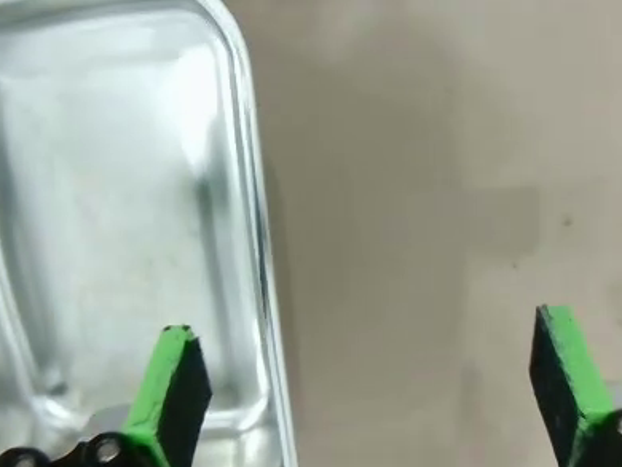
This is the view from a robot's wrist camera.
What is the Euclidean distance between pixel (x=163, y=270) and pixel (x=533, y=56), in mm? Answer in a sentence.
The actual distance between pixel (x=163, y=270) and pixel (x=533, y=56) is close to 149 millimetres.
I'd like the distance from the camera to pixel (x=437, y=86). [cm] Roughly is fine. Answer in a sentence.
The estimated depth of pixel (x=437, y=86) from the camera is 18 centimetres.
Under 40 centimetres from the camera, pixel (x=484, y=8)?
Yep.
